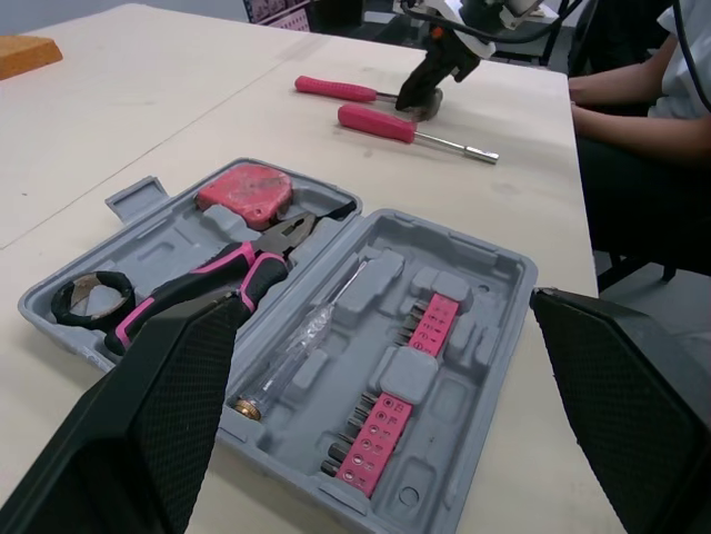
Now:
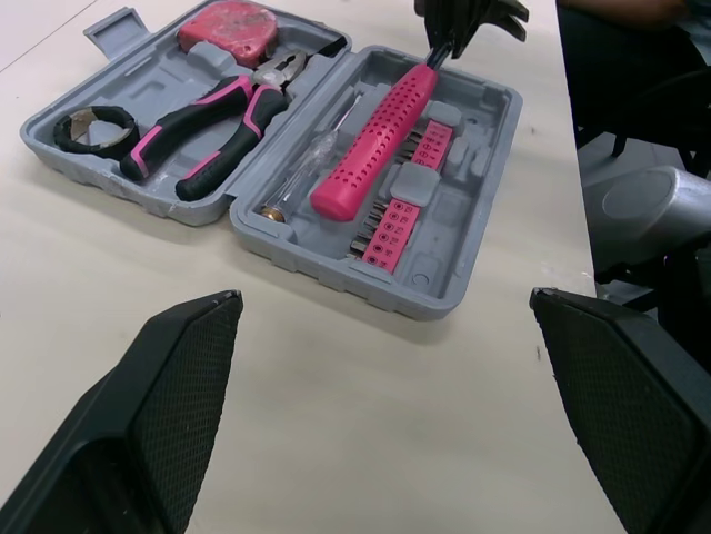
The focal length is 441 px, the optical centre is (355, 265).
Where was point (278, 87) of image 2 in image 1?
[280, 254]
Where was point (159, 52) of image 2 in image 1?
[175, 214]
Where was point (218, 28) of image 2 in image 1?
[233, 192]
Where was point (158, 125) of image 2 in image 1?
[151, 296]
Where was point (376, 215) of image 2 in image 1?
[362, 411]
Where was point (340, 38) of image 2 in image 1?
[351, 201]
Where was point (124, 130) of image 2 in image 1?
[120, 299]
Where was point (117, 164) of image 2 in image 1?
[102, 337]
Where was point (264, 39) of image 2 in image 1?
[276, 202]
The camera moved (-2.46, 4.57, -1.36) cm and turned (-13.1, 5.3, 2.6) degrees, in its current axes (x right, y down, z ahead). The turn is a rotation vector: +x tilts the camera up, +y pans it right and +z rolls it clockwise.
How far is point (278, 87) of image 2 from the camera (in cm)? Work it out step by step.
In image 1: (280, 254)
Lens distortion: small
Corrected for the turn = (280, 254) rotated by (13.1, -5.3, -2.6) degrees = (231, 154)
Parallax in y = 154 - 87 = 67 px
Pixels from centre = 154 - 265 = -111 px
Depth = (focal length * move down - pixels from centre * move ahead) / parallax = (441 * 4.57 - (-111) * (-1.36)) / 67 = (2015.37 - 150.96) / 67 = 1864.41 / 67 = 27.8 cm
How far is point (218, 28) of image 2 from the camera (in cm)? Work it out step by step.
In image 1: (233, 192)
Lens distortion: small
Corrected for the turn = (233, 192) rotated by (13.1, -5.3, -2.6) degrees = (172, 85)
Parallax in y = 85 - 28 = 57 px
Pixels from centre = 85 - 265 = -180 px
Depth = (focal length * move down - pixels from centre * move ahead) / parallax = (441 * 4.57 - (-180) * (-1.36)) / 57 = (2015.37 - 244.8) / 57 = 1770.57 / 57 = 31.1 cm
